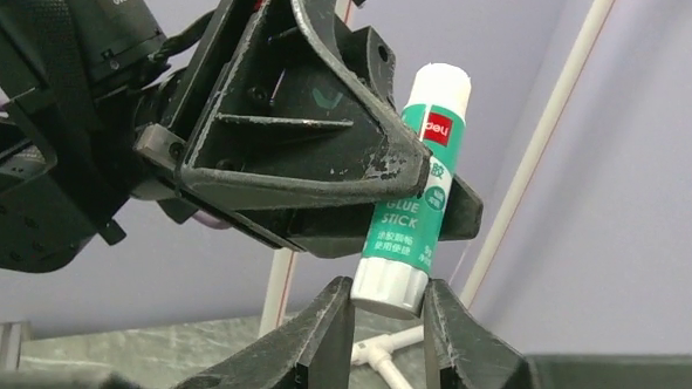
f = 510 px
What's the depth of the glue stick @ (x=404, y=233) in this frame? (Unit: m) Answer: 0.133 meters
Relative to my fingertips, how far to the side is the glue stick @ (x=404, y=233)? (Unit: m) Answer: right: 0.004 meters
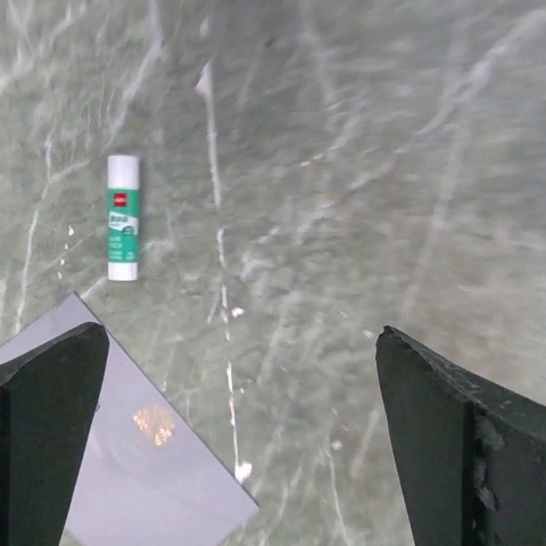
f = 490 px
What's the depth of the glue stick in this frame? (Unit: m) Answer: 0.318 meters
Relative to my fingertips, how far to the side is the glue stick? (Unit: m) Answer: left: 0.084 meters
